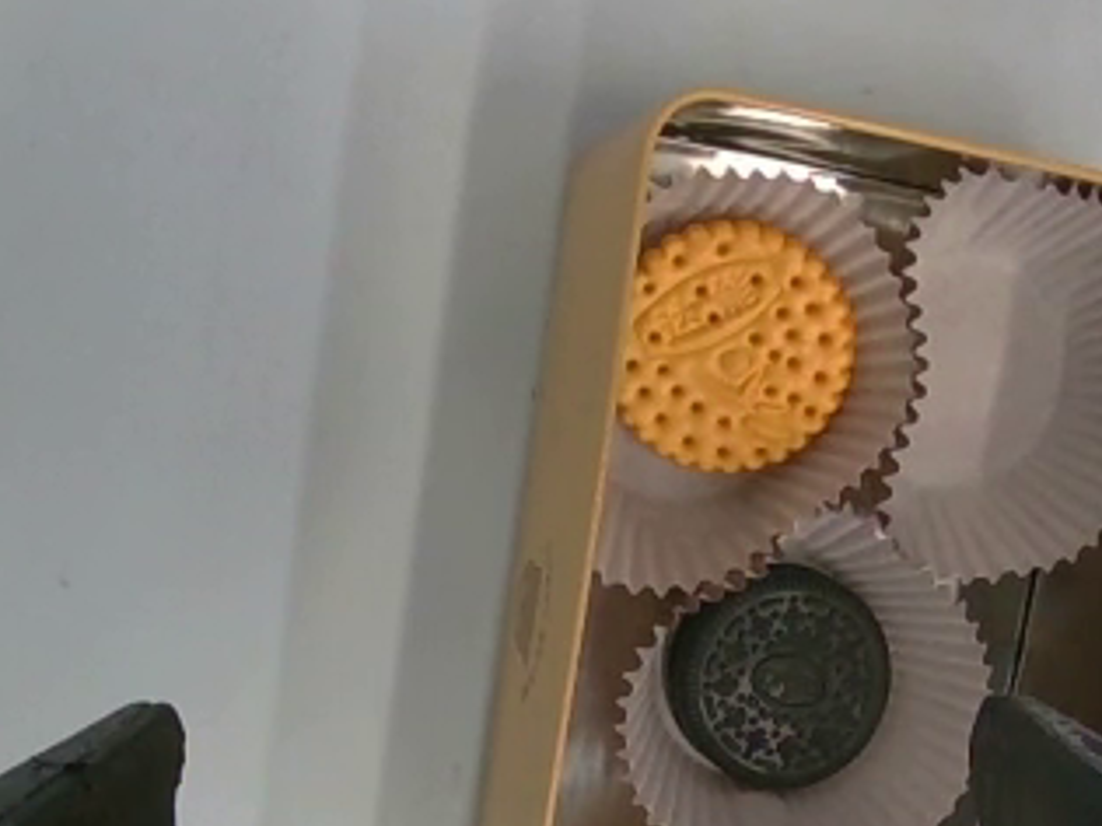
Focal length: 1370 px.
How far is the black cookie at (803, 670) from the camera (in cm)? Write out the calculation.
Actual size ≈ 4.4 cm
Edge pixels: (687, 735), (880, 628)
Apparent size = √((880 - 687)² + (735 - 628)²) = 221 px
Depth = focal length × actual size / apparent size = 1370 × 4.4 / 221 = 27.3 cm
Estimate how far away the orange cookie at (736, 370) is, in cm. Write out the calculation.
Actual size ≈ 4.6 cm
Edge pixels: (723, 469), (756, 226)
Apparent size = √((756 - 723)² + (469 - 226)²) = 245 px
Depth = focal length × actual size / apparent size = 1370 × 4.6 / 245 = 25.7 cm
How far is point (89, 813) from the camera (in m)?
0.12
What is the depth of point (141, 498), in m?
0.26
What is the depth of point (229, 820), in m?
0.27
